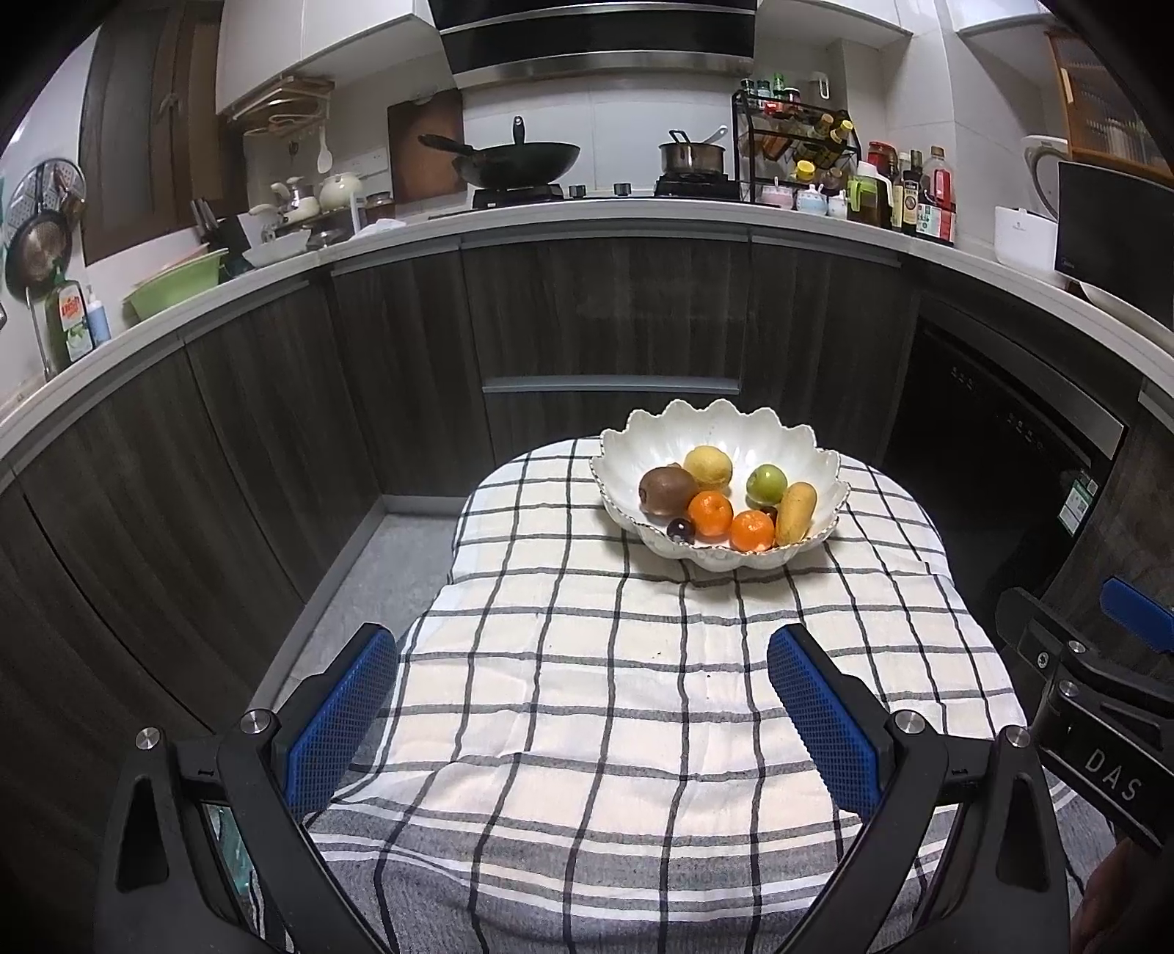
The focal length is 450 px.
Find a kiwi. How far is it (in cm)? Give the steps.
Position in the image: (666, 488)
Edge pixels: (639, 496), (697, 486)
Apparent span = √((697 − 639)² + (496 − 486)²) = 59 px
Physical span ≈ 6.4 cm
Distance from the camera = focal length × physical span ÷ apparent span = 450 × 6.4 ÷ 59 = 48.8 cm
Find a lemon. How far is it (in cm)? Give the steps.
Position in the image: (711, 468)
Edge pixels: (692, 449), (727, 484)
Apparent span = √((727 − 692)² + (484 − 449)²) = 49 px
Physical span ≈ 5.7 cm
Distance from the camera = focal length × physical span ÷ apparent span = 450 × 5.7 ÷ 49 = 52.3 cm
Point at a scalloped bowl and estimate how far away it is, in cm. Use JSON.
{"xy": [756, 439], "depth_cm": 55.9}
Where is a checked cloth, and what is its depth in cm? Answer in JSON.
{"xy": [585, 766], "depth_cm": 28.2}
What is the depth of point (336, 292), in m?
0.895
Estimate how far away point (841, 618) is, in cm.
36.9
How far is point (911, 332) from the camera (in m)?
0.753
